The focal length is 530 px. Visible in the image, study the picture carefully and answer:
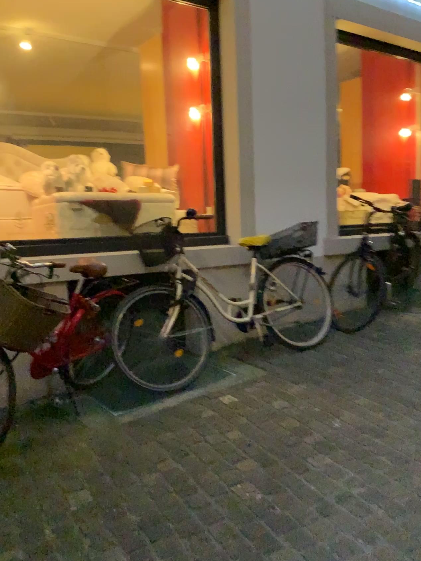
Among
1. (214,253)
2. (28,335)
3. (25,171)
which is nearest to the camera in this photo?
(28,335)

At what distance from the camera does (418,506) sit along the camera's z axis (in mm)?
2044

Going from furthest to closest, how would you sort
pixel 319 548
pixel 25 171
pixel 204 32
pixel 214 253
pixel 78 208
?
pixel 204 32 > pixel 214 253 > pixel 78 208 > pixel 25 171 > pixel 319 548

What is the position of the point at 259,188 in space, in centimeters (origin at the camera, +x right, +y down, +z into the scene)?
(40, -74, 428)

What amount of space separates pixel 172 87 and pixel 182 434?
330cm

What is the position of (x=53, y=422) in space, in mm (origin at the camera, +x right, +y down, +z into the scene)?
(-879, 793, 2927)

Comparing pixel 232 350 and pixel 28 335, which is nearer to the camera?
pixel 28 335

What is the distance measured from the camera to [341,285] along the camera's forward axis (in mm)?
4568

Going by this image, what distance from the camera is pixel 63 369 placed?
3361 mm

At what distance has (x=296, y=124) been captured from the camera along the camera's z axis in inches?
176

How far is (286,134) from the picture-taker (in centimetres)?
442

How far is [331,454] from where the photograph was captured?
2451 mm

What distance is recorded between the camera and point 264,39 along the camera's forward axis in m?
4.27

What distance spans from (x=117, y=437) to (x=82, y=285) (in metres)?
1.23

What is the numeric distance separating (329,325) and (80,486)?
8.41 feet

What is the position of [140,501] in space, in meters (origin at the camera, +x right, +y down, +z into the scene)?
(-0.29, 0.92, 2.17)

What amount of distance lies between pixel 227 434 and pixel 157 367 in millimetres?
822

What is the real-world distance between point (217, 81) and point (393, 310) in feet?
8.40

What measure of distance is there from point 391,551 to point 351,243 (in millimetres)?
3225

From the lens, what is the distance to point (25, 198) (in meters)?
3.33

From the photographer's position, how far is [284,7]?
4.43m

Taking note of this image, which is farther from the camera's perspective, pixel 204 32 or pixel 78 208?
pixel 204 32

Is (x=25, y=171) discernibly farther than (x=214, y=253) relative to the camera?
No
